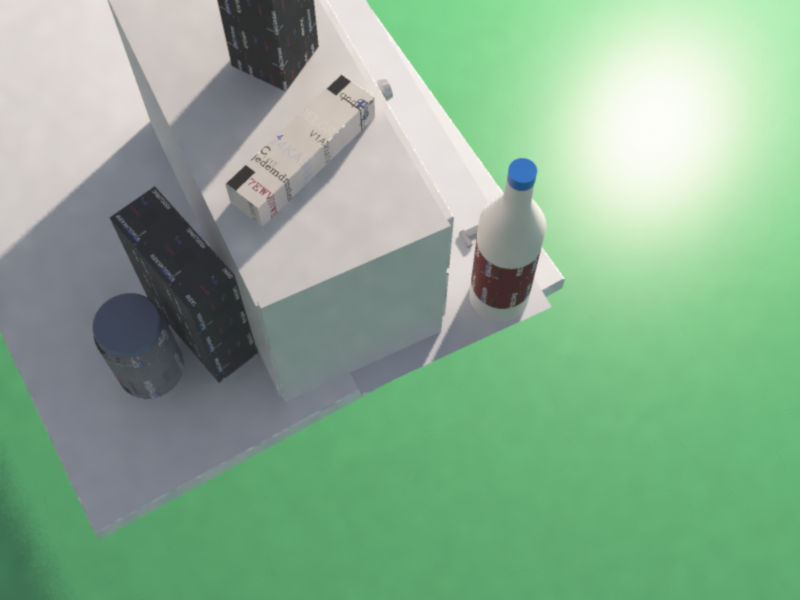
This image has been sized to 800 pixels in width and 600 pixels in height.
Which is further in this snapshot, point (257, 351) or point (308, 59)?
point (257, 351)

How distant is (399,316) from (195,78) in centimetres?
35.3

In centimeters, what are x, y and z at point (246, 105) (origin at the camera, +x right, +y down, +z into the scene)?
(-16.7, -21.2, 121.8)

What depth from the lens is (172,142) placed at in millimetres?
1273

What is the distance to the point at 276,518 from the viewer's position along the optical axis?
6.427ft

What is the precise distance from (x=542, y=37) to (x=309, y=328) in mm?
1392

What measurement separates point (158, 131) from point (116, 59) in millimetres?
201

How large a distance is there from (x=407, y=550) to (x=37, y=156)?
2.986 feet

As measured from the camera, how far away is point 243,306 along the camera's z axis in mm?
1262

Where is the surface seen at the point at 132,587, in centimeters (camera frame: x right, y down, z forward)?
(-45.7, 49.1, 190.8)

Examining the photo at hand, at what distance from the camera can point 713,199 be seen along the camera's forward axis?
7.326 feet

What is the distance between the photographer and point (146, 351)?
1251 millimetres

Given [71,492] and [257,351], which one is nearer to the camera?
[257,351]

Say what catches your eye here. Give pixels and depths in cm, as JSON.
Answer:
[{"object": "jar", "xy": [138, 345], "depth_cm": 124.2}, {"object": "bottle", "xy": [508, 247], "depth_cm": 123.4}]

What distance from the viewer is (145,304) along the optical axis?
4.144 feet

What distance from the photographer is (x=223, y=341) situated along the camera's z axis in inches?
50.90

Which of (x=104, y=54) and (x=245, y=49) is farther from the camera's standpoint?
(x=104, y=54)

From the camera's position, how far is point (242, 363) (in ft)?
4.52
